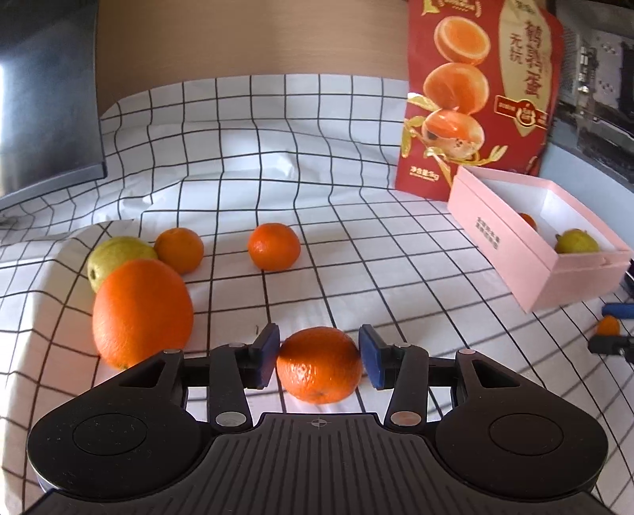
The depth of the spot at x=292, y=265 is 27.7 centimetres.
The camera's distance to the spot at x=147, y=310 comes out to 15.4 centimetres.
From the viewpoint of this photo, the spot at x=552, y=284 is 20.6 centimetres away.
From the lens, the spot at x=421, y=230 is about 33.5 centimetres away.
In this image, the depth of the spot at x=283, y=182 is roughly 34.6 centimetres.
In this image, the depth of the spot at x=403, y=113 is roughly 40.4 centimetres.
